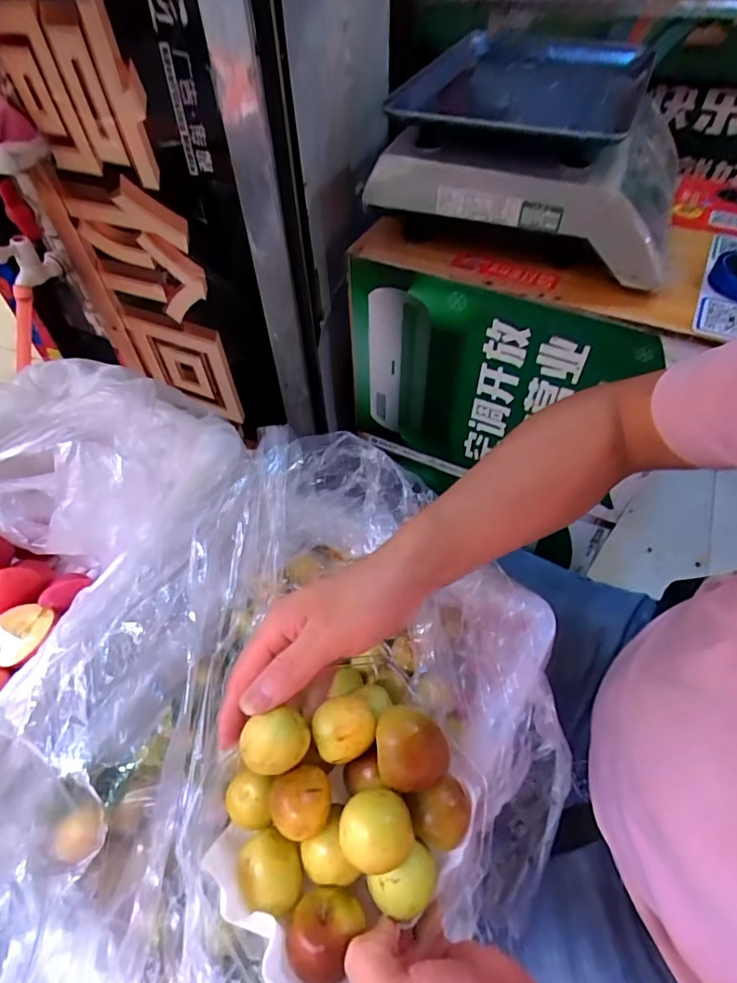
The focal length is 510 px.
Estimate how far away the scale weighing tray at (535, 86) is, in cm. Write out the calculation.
Edges: (396, 89), (636, 115)
True size ~ 26.6 cm
Size in pixels = sqrt((636 - 396)**2 + (115 - 89)**2) = 241 px
Depth = focal length * true size / size in pixels = 510 * 26.6 / 241 = 56.3 cm
